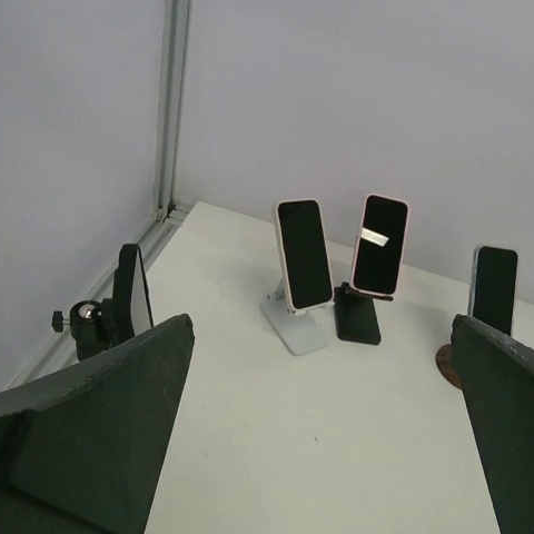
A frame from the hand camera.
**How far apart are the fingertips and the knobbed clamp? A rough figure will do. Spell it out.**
Eight inches

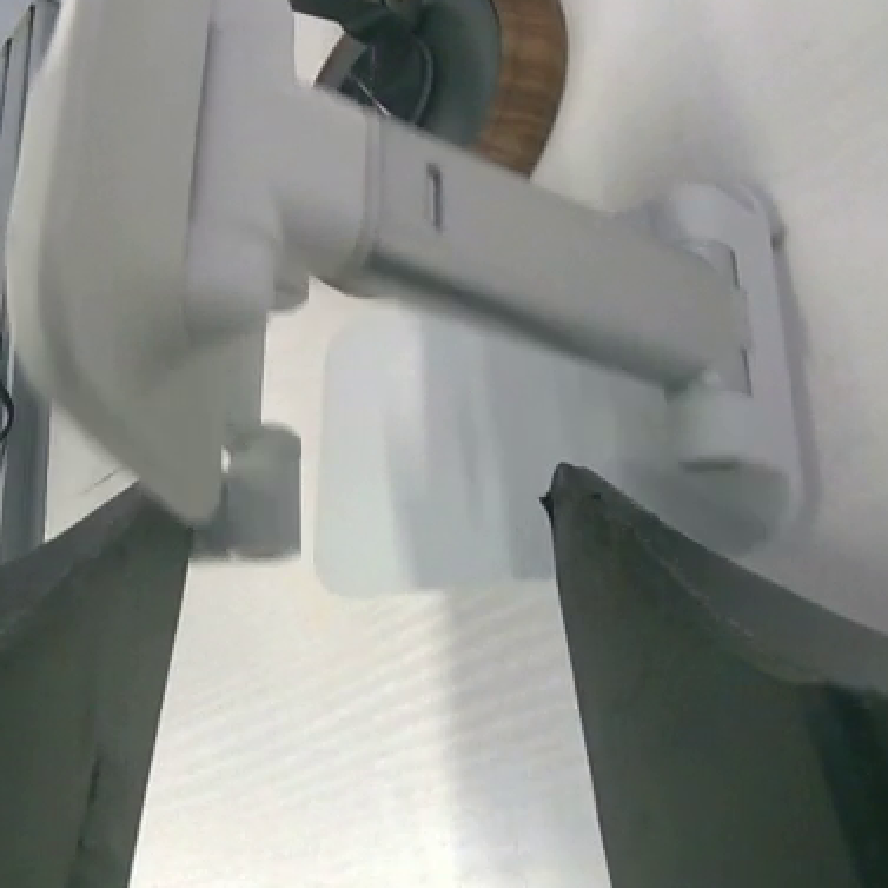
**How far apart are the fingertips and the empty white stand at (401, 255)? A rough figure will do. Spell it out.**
Two inches

